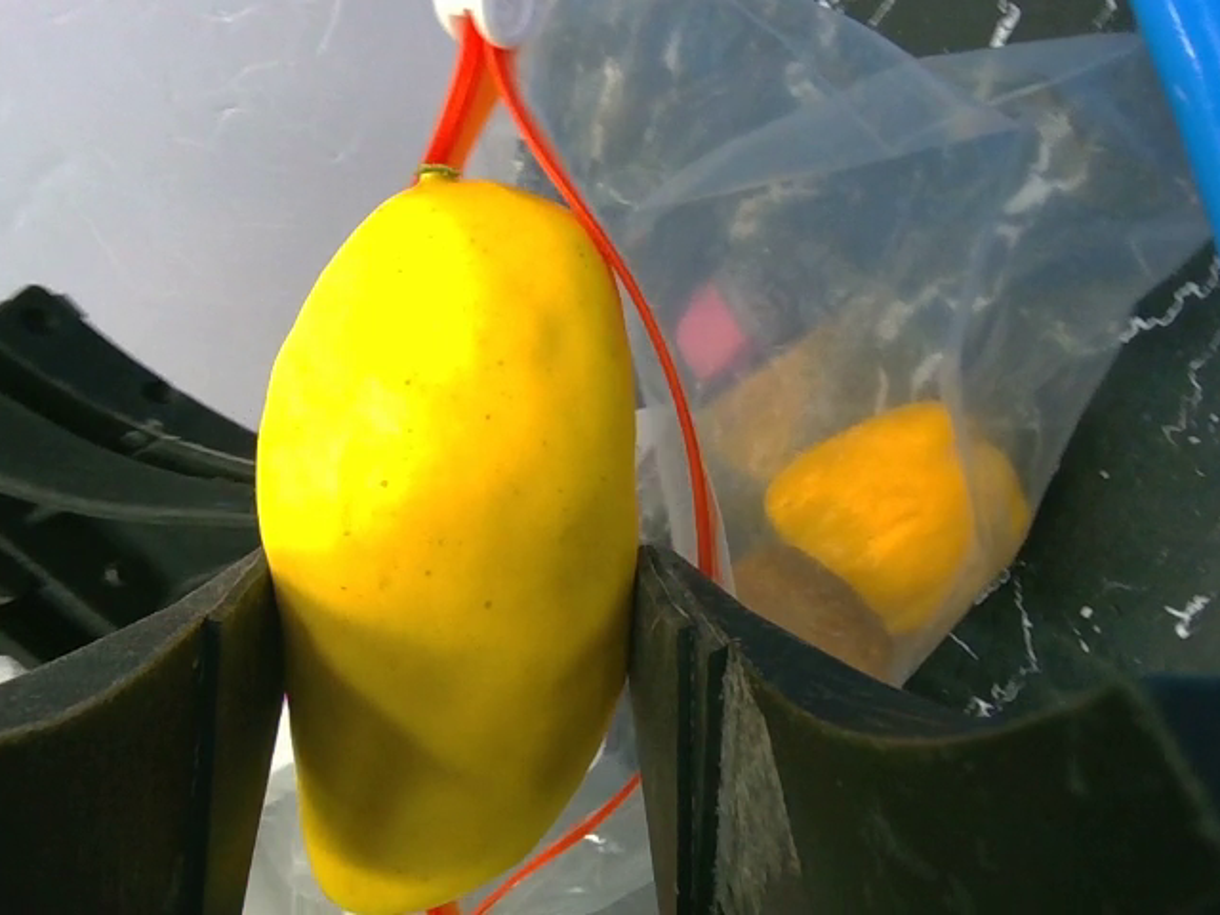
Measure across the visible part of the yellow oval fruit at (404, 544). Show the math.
Real span ≈ 5.5 cm
Edge pixels: (265, 550), (635, 536)
Span in the image = √((635 − 265)² + (550 − 536)²) = 370 px
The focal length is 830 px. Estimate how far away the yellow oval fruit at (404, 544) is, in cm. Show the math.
Distance = focal length × real span / span in the image = 830 × 5.5 / 370 = 12.3 cm
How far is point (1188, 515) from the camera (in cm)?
28.1
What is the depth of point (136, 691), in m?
0.082
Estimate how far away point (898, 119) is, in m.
0.366
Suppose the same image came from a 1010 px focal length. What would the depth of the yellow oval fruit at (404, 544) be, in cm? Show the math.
Distance = focal length × real span / span in the image = 1010 × 5.5 / 370 = 15.0 cm
